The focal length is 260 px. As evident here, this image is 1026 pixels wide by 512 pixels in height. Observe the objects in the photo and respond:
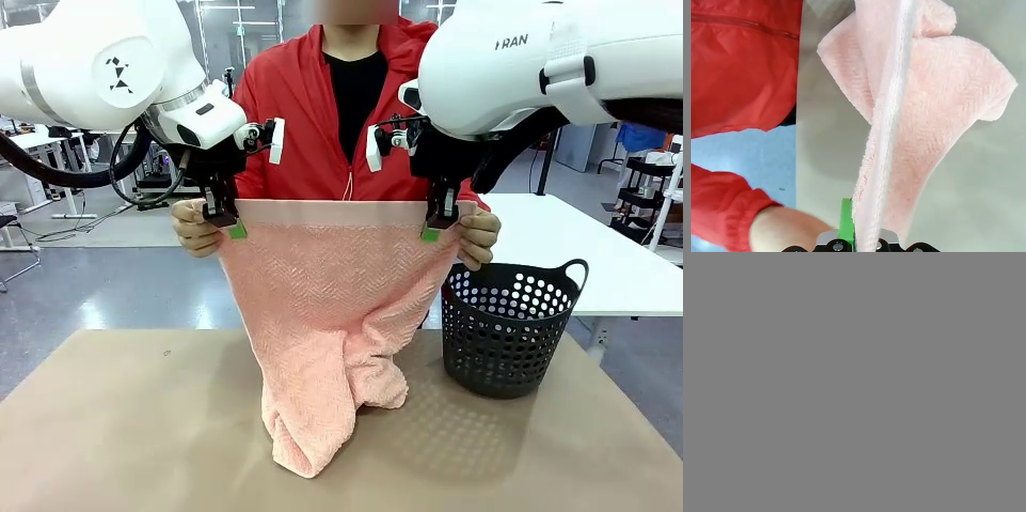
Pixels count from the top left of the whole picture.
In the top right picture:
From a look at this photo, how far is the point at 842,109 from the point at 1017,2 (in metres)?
0.41

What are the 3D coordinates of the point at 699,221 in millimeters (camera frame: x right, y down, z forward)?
(-206, 120, 274)

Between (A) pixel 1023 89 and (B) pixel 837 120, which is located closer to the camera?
(A) pixel 1023 89

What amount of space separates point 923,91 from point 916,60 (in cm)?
4.9

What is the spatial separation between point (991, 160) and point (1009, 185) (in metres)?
0.06

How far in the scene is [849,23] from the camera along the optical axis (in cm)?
49.1

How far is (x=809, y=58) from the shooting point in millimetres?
534

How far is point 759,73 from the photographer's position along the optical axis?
44.5 cm

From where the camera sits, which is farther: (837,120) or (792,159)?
(792,159)

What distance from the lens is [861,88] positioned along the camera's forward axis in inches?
19.74

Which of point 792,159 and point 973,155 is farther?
point 792,159

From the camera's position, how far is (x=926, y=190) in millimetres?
481

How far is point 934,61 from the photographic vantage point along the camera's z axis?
37.4 centimetres

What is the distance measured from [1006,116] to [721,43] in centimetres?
49.5

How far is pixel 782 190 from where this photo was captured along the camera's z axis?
5.535 feet

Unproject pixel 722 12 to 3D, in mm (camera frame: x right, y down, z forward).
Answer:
(-209, -178, 336)

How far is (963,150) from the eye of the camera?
45.0 cm

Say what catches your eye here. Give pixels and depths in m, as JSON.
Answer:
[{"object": "towel", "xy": [917, 90], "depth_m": 0.380}]
